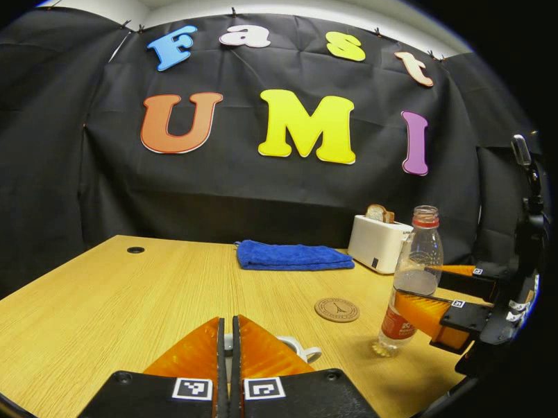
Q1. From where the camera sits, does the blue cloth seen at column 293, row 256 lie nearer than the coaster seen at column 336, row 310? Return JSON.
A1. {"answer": false}

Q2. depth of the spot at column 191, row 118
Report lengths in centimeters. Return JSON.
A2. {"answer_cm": 70.6}

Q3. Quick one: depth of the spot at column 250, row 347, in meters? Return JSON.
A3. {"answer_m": 0.096}

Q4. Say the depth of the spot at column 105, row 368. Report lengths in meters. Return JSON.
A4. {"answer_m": 0.122}

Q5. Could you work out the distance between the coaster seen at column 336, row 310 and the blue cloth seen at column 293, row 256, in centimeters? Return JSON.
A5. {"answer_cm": 26.0}

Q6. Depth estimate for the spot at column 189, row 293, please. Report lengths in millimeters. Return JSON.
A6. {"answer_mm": 363}

